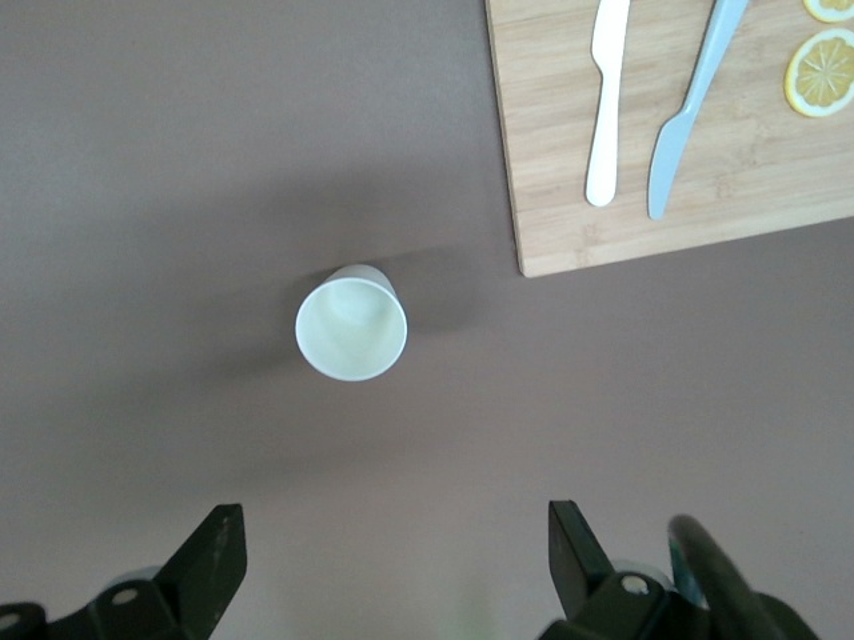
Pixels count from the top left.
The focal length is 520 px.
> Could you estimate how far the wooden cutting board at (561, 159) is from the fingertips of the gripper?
Approx. 12.2in.
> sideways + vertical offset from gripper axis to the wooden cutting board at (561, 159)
Right by 4.4in, up by 6.1in.
